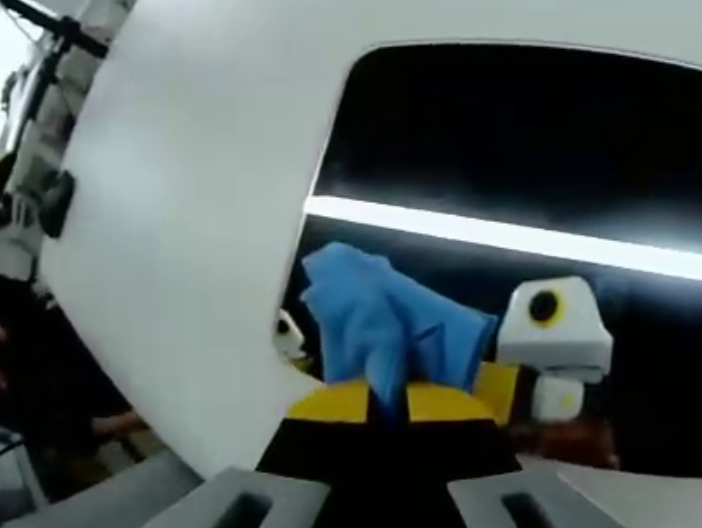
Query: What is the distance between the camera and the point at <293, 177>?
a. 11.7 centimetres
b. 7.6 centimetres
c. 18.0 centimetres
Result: c
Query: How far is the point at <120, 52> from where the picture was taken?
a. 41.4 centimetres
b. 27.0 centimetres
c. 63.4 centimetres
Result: a
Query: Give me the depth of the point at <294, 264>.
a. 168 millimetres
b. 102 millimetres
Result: a
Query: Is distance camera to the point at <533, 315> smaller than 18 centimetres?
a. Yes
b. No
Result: a
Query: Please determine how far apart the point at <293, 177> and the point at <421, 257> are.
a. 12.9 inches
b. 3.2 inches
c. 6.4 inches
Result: b
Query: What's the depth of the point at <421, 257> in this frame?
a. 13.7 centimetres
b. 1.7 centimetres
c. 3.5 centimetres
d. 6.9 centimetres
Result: a
